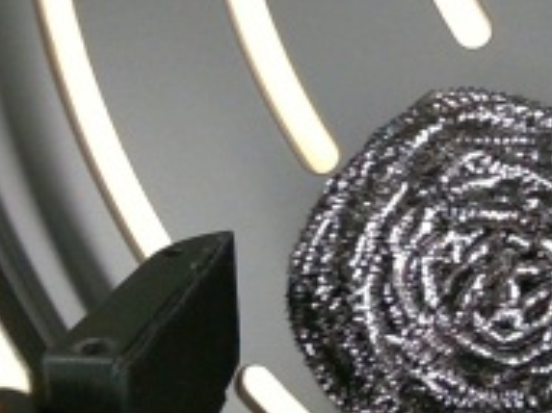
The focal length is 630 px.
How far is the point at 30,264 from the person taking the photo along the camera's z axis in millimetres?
146

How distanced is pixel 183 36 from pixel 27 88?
3.6 cm

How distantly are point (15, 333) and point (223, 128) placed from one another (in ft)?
0.207

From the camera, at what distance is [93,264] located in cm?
14.3

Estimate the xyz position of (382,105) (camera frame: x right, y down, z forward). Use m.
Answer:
(0.022, -0.021, 0.129)

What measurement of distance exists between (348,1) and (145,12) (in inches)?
1.72

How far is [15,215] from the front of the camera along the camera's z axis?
0.484ft

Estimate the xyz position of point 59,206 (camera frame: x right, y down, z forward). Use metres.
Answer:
(-0.045, 0.000, 0.146)

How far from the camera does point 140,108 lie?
0.468 feet

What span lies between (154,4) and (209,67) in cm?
1.8

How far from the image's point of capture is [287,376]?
0.132 metres

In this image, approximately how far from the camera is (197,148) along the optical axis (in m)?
0.139

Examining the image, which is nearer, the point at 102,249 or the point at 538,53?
the point at 538,53

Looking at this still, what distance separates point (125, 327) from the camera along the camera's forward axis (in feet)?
0.208

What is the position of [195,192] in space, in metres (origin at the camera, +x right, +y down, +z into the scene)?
(-0.016, -0.003, 0.139)

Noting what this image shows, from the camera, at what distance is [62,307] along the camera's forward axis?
5.64 inches

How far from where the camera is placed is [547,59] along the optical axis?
121 millimetres
